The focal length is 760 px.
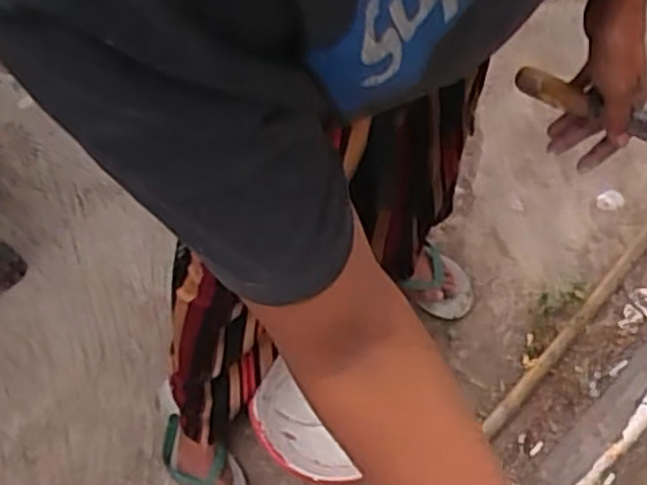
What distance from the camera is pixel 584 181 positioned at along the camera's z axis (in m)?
1.440

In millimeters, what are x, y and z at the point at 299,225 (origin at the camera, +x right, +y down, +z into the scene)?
(-10, -7, 324)

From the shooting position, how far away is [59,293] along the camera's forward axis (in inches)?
54.12

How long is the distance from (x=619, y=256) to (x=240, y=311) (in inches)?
29.54

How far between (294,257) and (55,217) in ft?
4.048

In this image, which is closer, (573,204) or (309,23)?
(309,23)

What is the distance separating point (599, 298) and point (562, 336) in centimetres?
10.1

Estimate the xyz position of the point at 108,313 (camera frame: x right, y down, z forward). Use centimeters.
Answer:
(-37.8, 12.3, 135.9)

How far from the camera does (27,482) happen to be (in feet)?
4.063

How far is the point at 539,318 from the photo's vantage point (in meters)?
1.316

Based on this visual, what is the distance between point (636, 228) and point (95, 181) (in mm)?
1025

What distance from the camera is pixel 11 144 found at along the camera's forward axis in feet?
5.024

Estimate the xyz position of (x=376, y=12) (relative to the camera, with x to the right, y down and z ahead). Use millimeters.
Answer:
(22, -94, 308)

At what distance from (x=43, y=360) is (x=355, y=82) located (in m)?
1.139

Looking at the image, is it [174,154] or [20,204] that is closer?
[174,154]

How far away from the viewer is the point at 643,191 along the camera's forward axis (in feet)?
4.689

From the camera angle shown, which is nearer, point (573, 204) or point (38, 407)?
point (38, 407)

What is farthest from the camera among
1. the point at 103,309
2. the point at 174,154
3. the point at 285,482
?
the point at 103,309

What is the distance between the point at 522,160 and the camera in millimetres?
1465

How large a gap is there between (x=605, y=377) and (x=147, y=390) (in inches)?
29.88

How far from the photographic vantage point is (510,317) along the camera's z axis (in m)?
1.337

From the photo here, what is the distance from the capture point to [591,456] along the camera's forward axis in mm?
1190

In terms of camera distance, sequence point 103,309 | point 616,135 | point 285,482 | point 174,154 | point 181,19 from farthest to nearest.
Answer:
point 103,309 > point 285,482 > point 616,135 > point 174,154 > point 181,19
